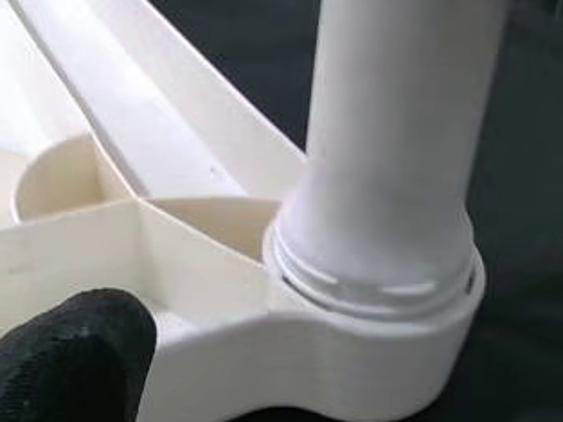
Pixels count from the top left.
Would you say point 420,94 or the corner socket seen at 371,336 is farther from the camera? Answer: corner socket seen at 371,336
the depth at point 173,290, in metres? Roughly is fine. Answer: 0.21
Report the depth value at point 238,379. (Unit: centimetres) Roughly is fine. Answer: 18
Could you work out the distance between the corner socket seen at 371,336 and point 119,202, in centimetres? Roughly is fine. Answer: 7
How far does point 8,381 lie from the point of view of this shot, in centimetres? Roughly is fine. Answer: 7
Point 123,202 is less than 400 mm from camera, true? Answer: Yes.
